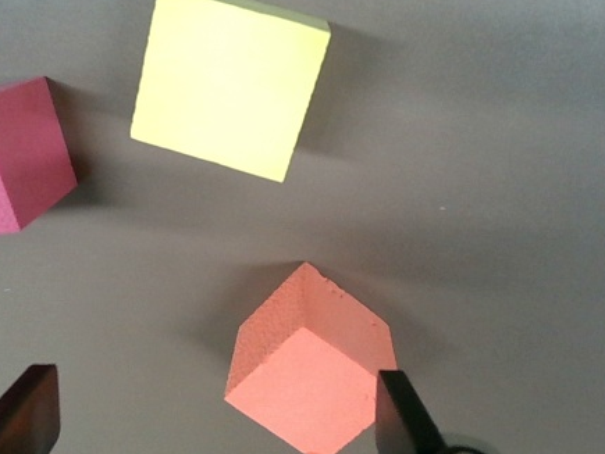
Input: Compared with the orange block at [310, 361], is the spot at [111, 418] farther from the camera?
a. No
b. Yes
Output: b
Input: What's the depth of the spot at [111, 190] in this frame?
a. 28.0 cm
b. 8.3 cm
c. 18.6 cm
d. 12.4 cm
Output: a
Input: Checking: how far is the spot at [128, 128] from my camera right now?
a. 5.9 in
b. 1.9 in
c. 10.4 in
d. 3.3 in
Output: c
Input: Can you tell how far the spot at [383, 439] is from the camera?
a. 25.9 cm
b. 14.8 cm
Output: b
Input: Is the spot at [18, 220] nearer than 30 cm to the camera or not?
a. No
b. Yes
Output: b
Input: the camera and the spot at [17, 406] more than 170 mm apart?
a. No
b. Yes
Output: a
